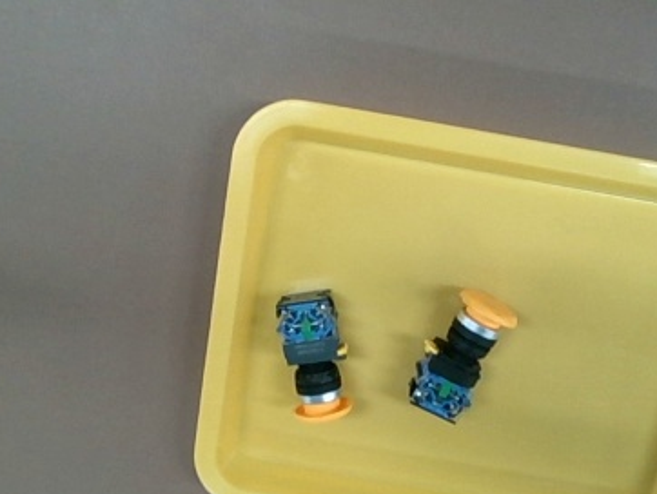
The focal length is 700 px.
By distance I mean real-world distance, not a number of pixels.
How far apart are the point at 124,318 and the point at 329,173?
16.6 cm

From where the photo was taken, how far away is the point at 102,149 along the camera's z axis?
0.441 m

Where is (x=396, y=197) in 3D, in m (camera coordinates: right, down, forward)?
(0.042, -0.030, 0.438)

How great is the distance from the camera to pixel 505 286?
0.446 meters

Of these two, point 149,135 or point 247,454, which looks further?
point 247,454

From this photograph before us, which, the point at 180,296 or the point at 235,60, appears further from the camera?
the point at 180,296

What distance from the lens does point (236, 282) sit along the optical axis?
1.387ft

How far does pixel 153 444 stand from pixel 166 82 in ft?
0.793

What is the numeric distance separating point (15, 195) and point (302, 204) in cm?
18.4

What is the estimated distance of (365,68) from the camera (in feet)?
1.393

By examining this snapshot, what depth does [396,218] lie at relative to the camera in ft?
1.444

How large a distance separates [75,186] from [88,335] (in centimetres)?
9.9

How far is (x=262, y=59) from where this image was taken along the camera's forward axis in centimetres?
42.6

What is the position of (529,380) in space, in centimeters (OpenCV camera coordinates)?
(13.2, 8.8, 45.7)

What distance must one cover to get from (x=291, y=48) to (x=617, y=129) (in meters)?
0.201

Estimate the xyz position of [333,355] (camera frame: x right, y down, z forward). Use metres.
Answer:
(0.003, 0.066, 0.428)

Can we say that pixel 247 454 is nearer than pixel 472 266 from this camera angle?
No

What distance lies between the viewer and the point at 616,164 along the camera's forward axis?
0.405 metres

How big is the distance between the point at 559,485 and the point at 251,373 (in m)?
0.224

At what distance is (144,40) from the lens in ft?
1.402

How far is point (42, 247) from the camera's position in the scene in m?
0.454
